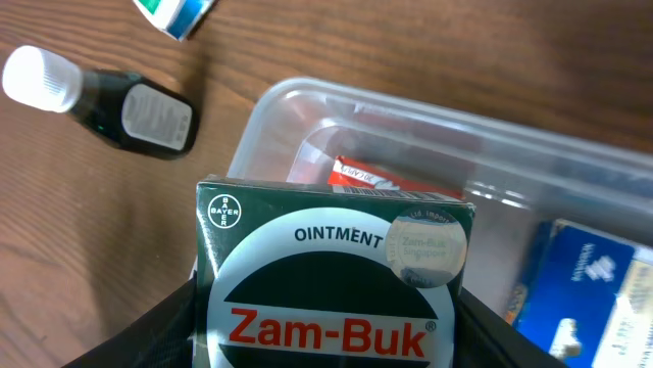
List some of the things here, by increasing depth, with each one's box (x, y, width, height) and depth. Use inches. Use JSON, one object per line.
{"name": "clear plastic container", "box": [228, 78, 425, 236], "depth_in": 4.0}
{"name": "blue box", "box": [506, 220, 147, 148], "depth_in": 5.6}
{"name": "dark bottle", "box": [3, 46, 196, 112], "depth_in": 8.3}

